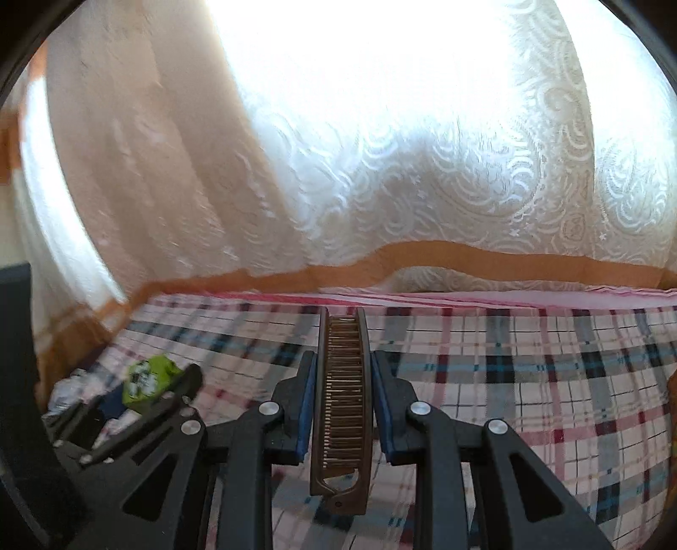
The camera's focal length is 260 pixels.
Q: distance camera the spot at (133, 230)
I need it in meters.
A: 0.30 meters, roughly.
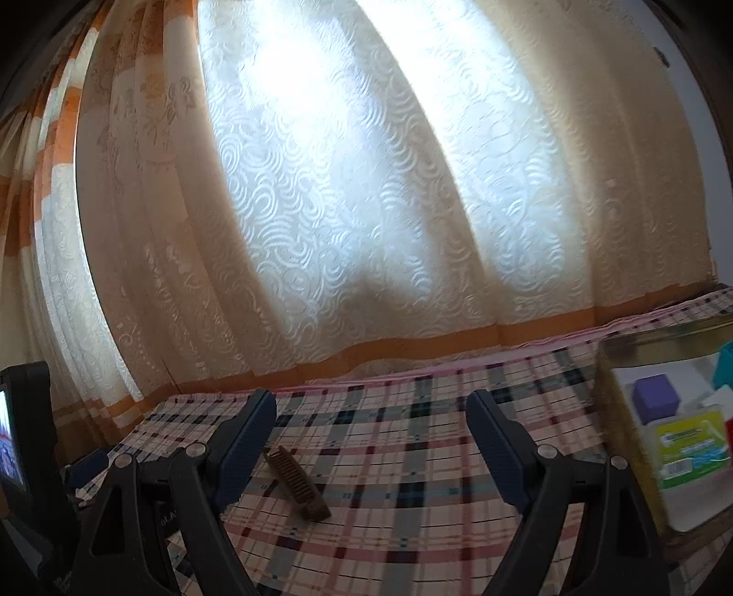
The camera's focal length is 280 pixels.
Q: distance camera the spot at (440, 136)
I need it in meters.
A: 0.25 meters, roughly.
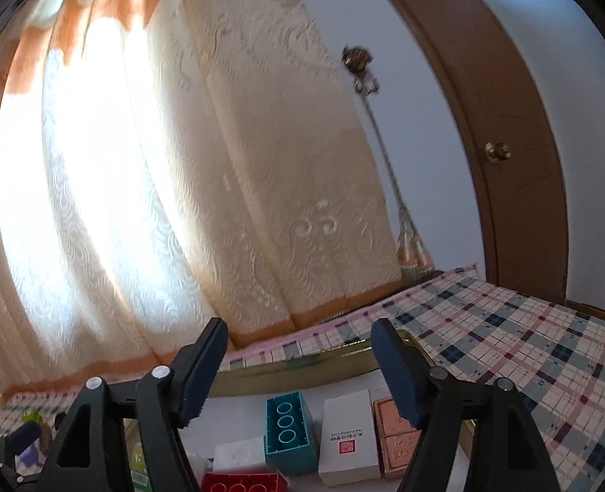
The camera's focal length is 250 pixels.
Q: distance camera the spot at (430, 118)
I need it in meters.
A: 0.48 meters, roughly.
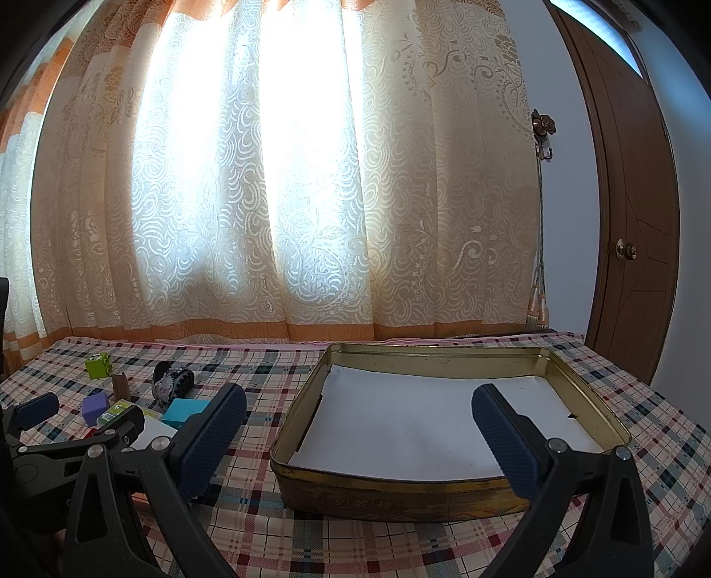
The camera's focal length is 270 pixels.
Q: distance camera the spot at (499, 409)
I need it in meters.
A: 0.08 meters, roughly.
